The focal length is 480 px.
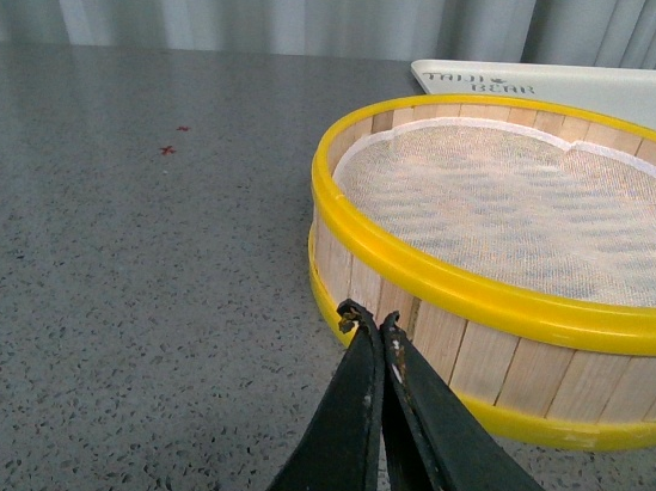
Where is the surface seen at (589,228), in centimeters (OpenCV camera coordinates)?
(14.3, -0.9, 25.9)

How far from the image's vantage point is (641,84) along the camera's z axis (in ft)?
2.06

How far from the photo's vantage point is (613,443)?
0.18 metres

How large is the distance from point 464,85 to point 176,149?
368 mm

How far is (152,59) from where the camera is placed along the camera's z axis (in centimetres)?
62.0

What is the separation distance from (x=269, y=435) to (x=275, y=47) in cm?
59.8

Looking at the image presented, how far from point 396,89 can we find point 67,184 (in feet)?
1.23

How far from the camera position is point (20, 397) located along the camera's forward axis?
7.35 inches

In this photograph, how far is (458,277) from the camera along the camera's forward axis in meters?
0.16

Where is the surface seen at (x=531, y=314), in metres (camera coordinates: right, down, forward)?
(0.064, 0.022, 0.151)

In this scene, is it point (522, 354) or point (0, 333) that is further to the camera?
point (0, 333)

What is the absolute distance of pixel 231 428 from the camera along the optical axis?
181 millimetres

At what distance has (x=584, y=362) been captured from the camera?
0.511ft

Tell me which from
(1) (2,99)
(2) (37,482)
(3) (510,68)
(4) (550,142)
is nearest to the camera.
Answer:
(2) (37,482)

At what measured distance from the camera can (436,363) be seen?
0.587 ft

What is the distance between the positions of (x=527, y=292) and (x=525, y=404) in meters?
0.05

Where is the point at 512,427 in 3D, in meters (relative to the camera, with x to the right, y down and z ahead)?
(0.069, 0.068, 0.178)

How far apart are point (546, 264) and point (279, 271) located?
0.446ft

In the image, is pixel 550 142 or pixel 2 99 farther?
pixel 2 99

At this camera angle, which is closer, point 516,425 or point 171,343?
point 516,425

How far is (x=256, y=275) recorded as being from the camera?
25.7 centimetres

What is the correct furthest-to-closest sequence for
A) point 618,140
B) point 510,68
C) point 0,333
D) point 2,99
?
point 510,68
point 2,99
point 618,140
point 0,333

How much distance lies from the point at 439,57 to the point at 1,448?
2.223ft
